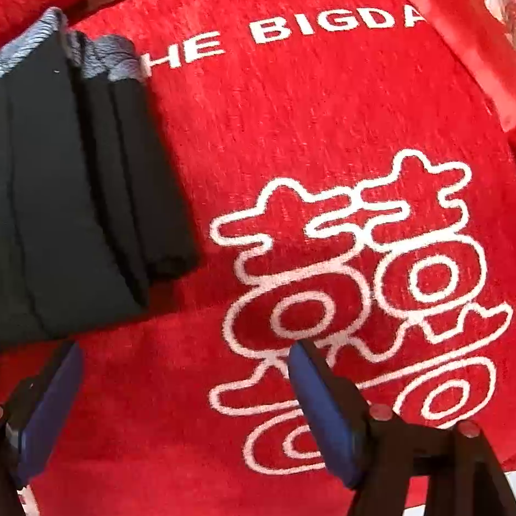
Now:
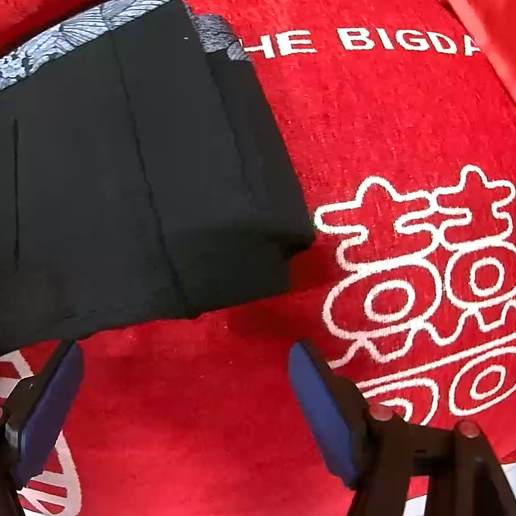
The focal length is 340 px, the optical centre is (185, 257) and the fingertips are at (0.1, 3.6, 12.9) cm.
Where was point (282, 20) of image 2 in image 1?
[192, 25]
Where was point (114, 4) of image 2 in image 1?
[9, 46]
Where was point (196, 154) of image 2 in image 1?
[53, 186]
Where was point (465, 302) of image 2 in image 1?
[404, 311]
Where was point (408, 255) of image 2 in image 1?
[323, 262]
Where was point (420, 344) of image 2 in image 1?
[345, 362]
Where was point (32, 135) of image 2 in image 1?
out of view
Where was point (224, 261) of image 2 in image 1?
[72, 287]
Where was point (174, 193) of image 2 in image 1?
[35, 225]
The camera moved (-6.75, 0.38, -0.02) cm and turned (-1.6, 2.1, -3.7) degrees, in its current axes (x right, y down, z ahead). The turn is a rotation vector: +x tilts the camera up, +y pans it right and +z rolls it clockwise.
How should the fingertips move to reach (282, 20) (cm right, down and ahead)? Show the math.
Same point in image 1: (192, 25)
Lens distortion: too large to triangulate
Estimated depth ≈ 21.3 cm
Right of the camera ≈ 7.7 cm
Down from the camera ≈ -18.8 cm
Offset = (right, down, depth) − fingertips = (7.7, -18.8, 21.3) − (0.1, 3.6, 12.9) = (7.6, -22.4, 8.4) cm
Between the fingers? no
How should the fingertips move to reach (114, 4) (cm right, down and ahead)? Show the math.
Same point in image 1: (9, 46)
Lens distortion: too large to triangulate
Estimated depth ≈ 15.7 cm
Right of the camera ≈ -4.2 cm
Down from the camera ≈ -15.0 cm
Offset = (right, down, depth) − fingertips = (-4.2, -15.0, 15.7) − (0.1, 3.6, 12.9) = (-4.3, -18.6, 2.8) cm
Between the fingers? no
